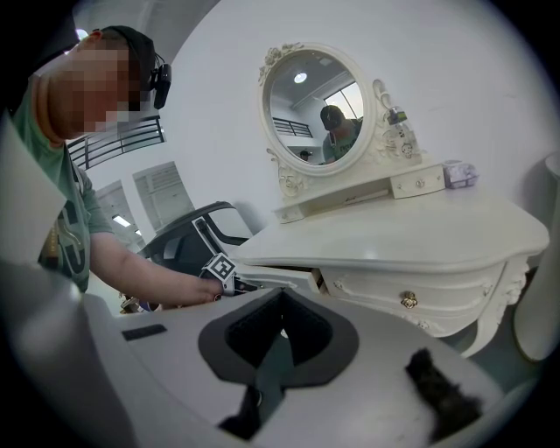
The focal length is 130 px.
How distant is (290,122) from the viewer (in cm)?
57.5

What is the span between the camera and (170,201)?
3.585 metres

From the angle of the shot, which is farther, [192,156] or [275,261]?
[192,156]

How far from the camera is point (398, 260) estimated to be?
6.80 inches

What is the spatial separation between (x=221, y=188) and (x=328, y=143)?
1042 millimetres

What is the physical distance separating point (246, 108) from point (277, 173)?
1.552ft

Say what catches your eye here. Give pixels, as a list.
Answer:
- mirror (314, 109)
- bottle (395, 119)

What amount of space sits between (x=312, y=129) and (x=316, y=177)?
0.750ft

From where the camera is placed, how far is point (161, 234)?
22.13 inches

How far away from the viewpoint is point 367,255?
0.735 ft

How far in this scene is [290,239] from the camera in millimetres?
473

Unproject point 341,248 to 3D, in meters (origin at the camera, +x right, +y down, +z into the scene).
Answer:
(0.131, 0.058, 0.283)

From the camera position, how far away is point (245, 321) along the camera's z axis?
64 millimetres

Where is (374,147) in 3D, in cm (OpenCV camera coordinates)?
(34.2, -28.7, 40.4)

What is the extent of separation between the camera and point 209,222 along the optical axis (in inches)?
29.06

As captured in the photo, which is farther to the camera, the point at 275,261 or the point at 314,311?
the point at 275,261

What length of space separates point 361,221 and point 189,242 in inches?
31.40

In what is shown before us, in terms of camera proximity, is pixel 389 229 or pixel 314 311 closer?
pixel 314 311
